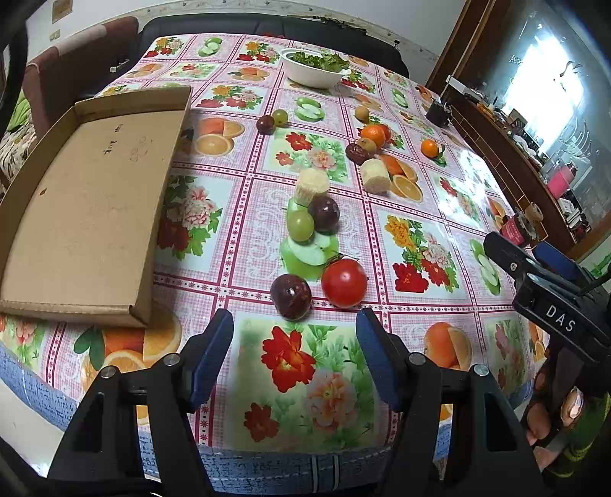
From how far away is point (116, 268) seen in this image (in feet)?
0.427

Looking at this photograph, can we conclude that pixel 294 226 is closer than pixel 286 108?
Yes

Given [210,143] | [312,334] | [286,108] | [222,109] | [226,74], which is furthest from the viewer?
[226,74]

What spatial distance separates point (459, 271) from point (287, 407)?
0.225 metres

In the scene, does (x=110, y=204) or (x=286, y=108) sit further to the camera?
(x=286, y=108)

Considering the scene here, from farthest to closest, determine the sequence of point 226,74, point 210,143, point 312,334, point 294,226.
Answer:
point 226,74 > point 210,143 > point 294,226 > point 312,334

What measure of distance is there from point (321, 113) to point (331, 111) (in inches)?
0.97

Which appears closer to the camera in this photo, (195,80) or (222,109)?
(222,109)

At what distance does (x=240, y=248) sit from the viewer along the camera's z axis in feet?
0.575

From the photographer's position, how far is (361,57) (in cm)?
112.9

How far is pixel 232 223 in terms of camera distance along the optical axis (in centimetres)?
18.5

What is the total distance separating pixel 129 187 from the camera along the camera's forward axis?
0.549ft

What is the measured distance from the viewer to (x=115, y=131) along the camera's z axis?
0.200m

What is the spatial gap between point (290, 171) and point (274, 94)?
7.84 inches

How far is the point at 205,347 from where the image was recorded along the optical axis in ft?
0.265

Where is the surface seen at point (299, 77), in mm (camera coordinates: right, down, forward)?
(-7, -318, 357)

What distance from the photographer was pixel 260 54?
0.402m

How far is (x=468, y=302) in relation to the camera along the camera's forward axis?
0.203 metres

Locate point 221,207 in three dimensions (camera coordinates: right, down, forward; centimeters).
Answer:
(-7.2, -3.5, 19.0)

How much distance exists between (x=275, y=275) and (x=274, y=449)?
0.121 m

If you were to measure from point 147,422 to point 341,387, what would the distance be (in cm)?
12.6

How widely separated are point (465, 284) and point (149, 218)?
0.314 metres

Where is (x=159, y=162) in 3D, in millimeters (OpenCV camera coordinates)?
(-146, -87, 193)
